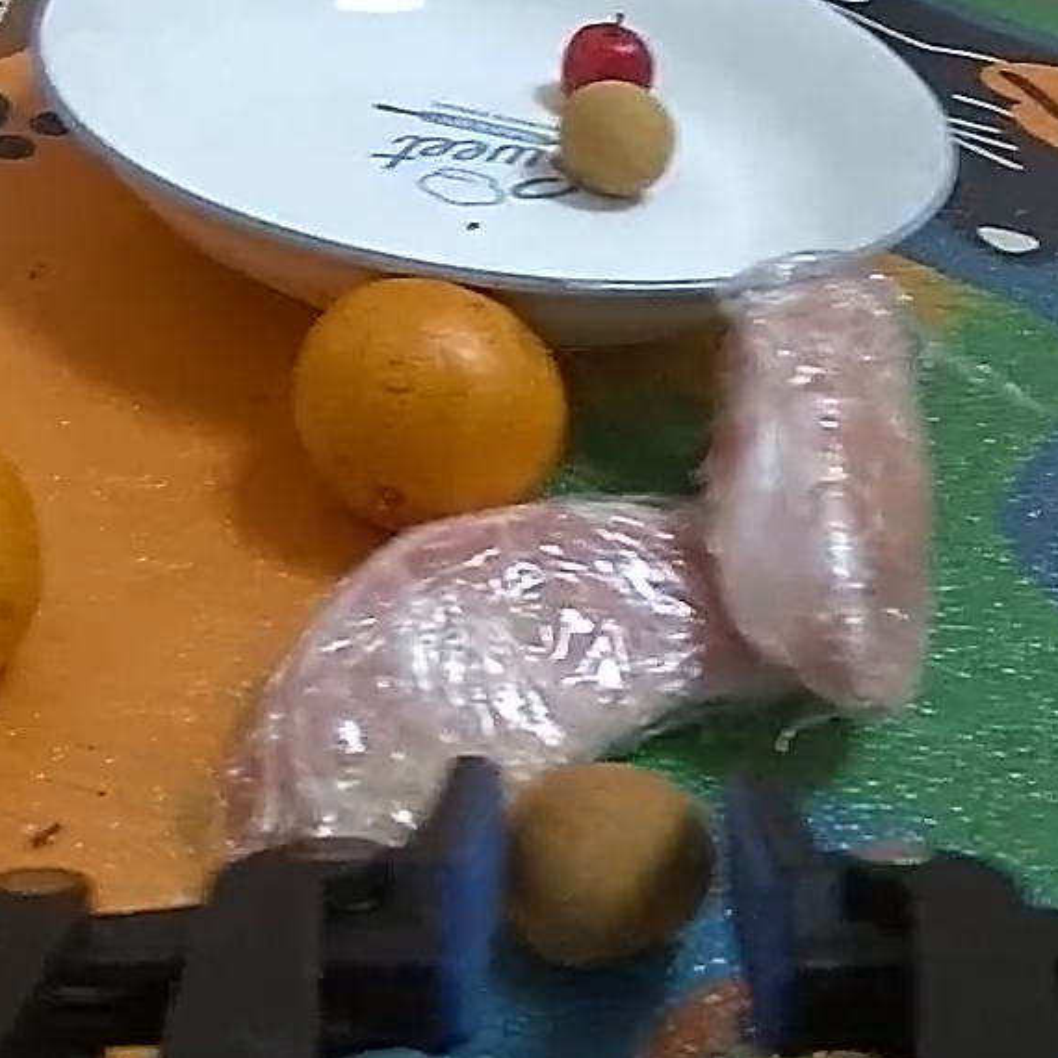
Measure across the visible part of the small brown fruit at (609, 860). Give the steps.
Physical span ~ 2.4 cm
Opposite edges: (609, 763), (609, 966)
Span in the image = 966 - 763 = 203 px
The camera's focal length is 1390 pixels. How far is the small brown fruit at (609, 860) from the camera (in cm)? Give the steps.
Depth = focal length * physical span / span in the image = 1390 * 2.4 / 203 = 16.4 cm
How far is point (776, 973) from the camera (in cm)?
10.4
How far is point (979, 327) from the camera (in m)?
0.323
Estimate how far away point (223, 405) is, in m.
0.246
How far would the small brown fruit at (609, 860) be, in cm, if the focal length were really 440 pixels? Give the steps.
Depth = focal length * physical span / span in the image = 440 * 2.4 / 203 = 5.2 cm
